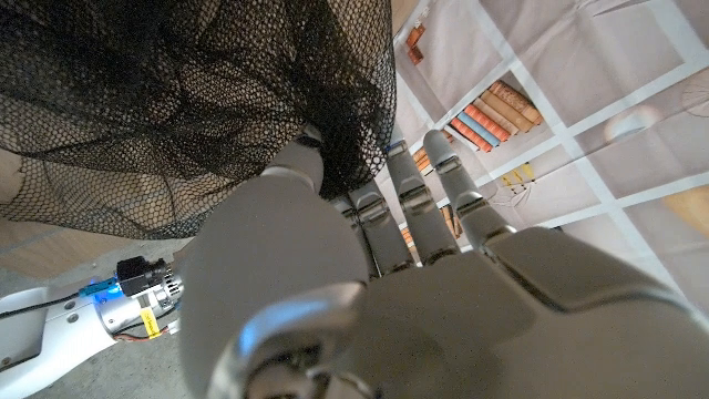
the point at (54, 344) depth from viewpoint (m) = 0.234
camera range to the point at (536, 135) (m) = 0.464
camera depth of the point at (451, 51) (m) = 0.502
